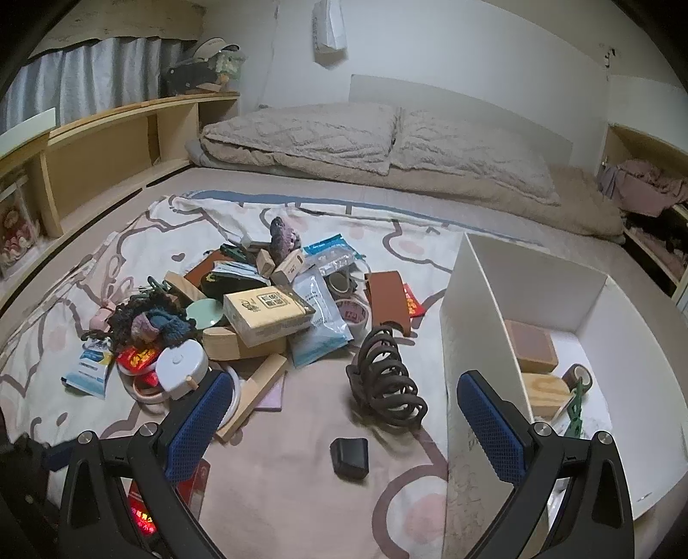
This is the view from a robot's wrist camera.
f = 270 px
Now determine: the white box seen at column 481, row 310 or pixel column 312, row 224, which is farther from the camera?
Pixel column 312, row 224.
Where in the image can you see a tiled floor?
Can't see any tiled floor.
